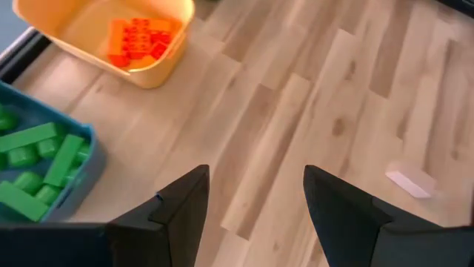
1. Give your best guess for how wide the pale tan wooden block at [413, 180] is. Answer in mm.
38 millimeters
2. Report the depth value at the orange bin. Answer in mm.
381 millimeters
